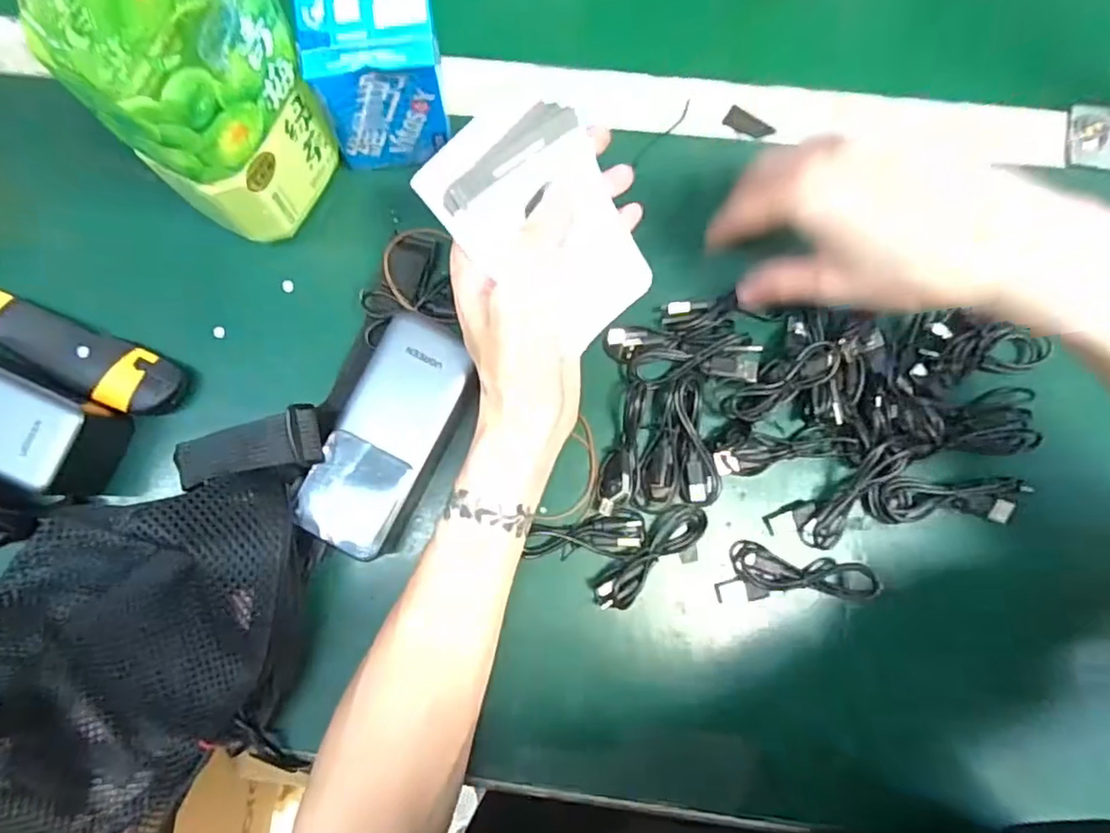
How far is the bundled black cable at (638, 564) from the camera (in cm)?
36.4
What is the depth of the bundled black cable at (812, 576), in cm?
36.2
